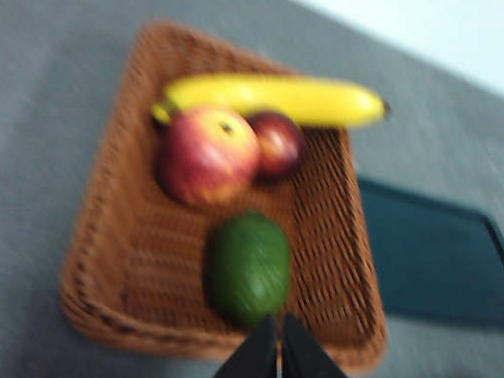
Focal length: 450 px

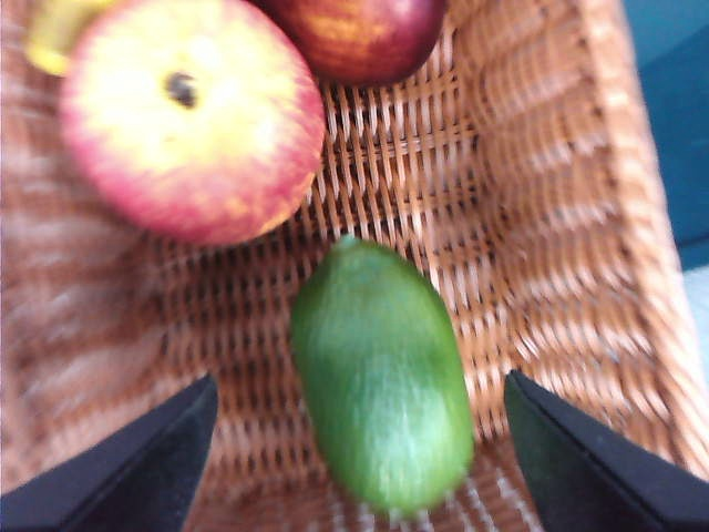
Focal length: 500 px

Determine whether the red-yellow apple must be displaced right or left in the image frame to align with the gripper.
Right
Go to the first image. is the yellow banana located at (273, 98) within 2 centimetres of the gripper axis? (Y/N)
N
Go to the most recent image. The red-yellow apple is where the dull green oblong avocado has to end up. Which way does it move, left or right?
Left
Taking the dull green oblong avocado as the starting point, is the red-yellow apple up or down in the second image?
Up
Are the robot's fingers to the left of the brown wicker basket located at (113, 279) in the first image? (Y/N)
N
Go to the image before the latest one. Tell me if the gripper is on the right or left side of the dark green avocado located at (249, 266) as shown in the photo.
Right
